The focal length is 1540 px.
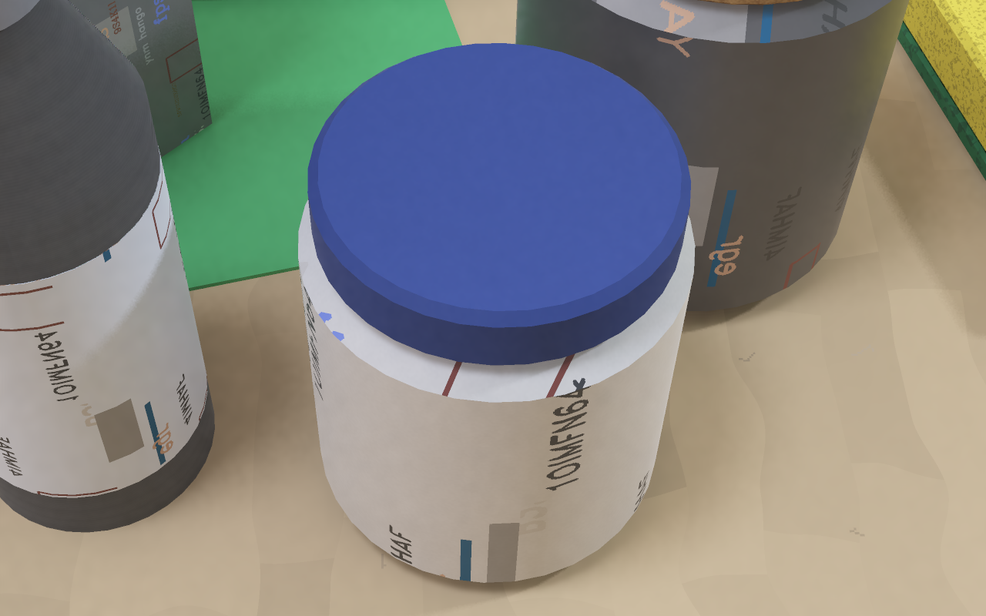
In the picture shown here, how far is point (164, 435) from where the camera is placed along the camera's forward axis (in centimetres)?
32.5

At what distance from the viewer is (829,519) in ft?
1.132

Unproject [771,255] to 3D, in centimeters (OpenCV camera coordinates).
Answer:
(6.5, -1.2, 36.0)

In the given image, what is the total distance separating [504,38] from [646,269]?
18.7cm

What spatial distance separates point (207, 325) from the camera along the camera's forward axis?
0.374 metres

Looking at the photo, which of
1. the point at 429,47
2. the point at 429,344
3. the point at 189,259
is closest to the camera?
the point at 429,344

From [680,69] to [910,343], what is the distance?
0.355 feet

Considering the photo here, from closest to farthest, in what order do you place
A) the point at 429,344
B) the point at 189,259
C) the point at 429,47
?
the point at 429,344 < the point at 189,259 < the point at 429,47

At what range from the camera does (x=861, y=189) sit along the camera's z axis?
40.7cm

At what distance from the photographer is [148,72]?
1.253ft

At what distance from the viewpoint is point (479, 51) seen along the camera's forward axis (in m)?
0.299

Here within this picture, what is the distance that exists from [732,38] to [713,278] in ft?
0.246

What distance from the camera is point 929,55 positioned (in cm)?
42.5

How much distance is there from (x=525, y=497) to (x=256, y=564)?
70 mm

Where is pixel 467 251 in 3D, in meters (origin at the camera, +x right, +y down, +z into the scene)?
(-0.004, -0.010, 0.268)

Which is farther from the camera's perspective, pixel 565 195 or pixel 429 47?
pixel 429 47

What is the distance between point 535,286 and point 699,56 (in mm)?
72

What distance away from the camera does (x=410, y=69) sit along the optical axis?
29.5cm

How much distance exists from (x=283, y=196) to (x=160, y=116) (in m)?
0.037

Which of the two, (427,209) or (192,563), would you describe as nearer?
(427,209)

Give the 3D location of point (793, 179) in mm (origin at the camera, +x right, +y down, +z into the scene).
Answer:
(67, -29, 340)

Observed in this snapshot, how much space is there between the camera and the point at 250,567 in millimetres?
334

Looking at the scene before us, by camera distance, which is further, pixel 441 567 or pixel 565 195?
pixel 441 567
